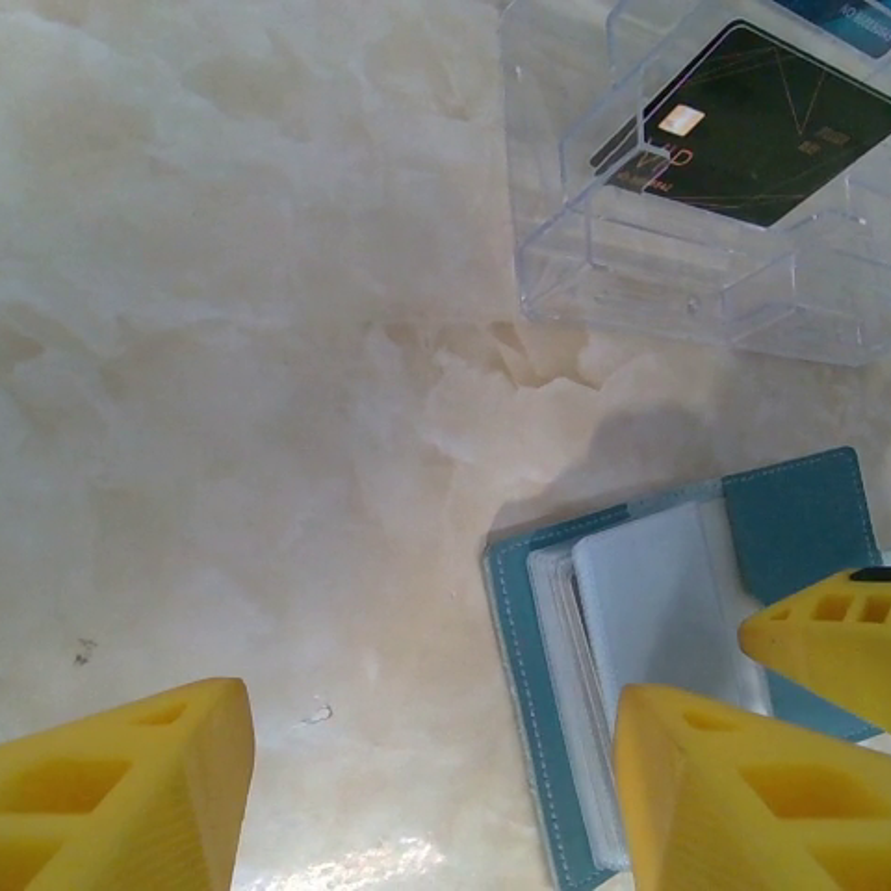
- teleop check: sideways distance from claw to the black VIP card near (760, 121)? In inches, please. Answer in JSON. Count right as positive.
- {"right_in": 3.6}
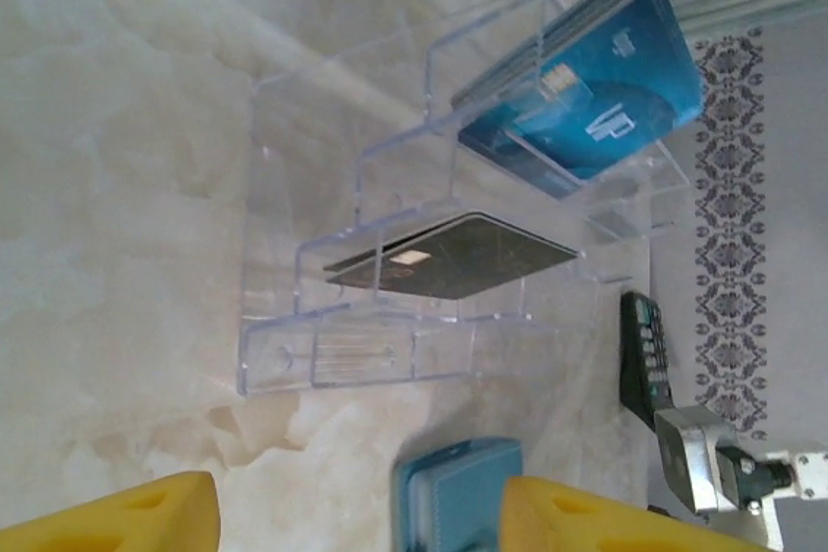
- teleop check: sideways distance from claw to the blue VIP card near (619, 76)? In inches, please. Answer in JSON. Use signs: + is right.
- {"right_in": 2.8}
